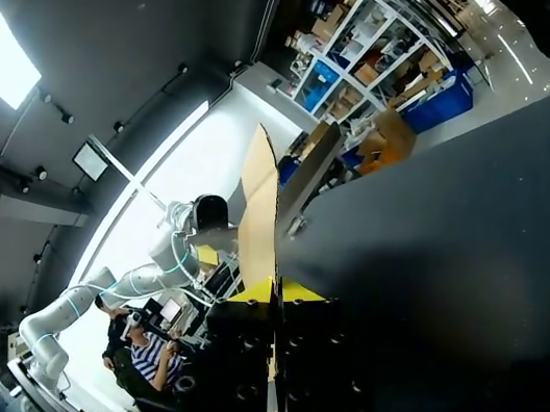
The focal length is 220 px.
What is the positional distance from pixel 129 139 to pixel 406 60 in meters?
4.18

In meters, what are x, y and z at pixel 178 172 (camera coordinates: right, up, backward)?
(-1.564, 0.544, -3.294)

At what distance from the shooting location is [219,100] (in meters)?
3.55

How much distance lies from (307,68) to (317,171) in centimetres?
167.8

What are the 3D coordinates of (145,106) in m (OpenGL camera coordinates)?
(-2.260, 1.711, -3.041)

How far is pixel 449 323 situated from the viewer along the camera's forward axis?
12.9 cm

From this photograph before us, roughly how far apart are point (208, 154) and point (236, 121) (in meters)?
0.77

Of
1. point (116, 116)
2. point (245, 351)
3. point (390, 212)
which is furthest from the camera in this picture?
point (116, 116)

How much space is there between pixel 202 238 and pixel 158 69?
3.48m

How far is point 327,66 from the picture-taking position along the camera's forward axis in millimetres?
2381

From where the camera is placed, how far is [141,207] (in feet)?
10.17

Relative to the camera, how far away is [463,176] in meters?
0.22

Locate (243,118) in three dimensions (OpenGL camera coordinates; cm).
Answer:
(-55.7, 152.9, -358.2)

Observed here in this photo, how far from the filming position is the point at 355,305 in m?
0.27

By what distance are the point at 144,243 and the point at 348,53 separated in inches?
155.56

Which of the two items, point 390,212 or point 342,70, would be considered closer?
point 390,212

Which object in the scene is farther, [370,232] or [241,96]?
[241,96]

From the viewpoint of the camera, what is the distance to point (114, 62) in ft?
5.62

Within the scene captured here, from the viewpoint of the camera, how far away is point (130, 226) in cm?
302.3

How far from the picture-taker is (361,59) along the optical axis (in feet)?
6.70

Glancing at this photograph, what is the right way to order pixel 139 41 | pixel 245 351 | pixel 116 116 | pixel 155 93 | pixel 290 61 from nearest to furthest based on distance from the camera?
pixel 245 351 < pixel 139 41 < pixel 116 116 < pixel 155 93 < pixel 290 61

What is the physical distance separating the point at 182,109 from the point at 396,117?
3185mm

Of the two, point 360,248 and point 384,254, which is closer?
point 384,254
